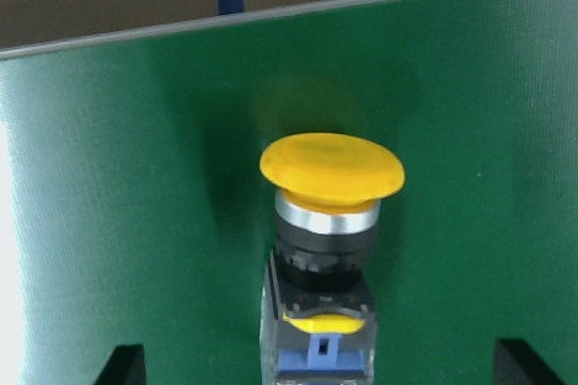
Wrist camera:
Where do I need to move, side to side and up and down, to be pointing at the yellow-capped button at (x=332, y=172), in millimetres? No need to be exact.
Right by 5 millimeters, up by 51 millimeters
